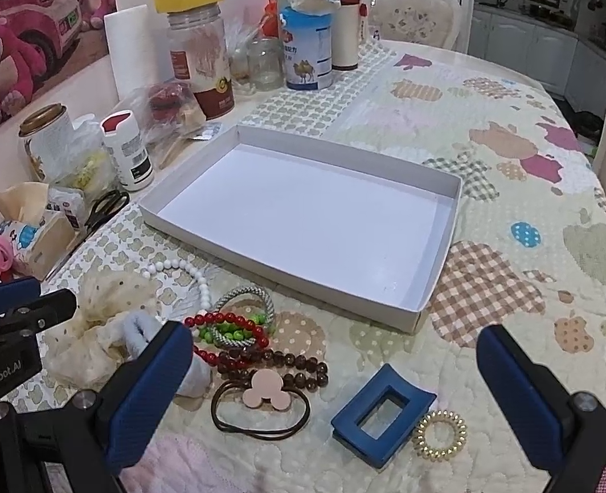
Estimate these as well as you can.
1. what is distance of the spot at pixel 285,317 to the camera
About 31.0 cm.
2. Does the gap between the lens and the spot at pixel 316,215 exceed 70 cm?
No.
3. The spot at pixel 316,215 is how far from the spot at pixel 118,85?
About 44.6 cm.
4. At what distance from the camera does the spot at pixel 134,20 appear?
About 44.1 cm.
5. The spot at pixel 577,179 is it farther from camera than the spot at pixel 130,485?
Yes.
